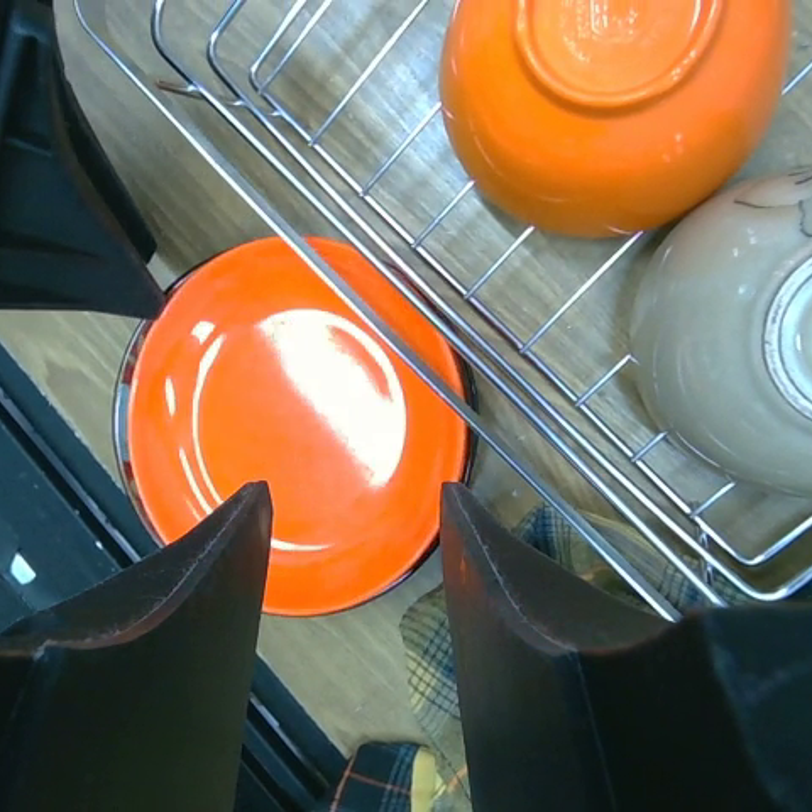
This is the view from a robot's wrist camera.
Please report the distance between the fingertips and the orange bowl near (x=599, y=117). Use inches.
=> Looks like 5.3 inches.
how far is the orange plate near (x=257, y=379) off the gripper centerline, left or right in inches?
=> It's 1.8 inches to the left.
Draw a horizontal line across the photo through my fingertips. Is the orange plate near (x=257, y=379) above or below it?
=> In the photo, the orange plate near (x=257, y=379) is above the fingertips.
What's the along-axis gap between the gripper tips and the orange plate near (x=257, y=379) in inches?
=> 4.6 inches ahead.
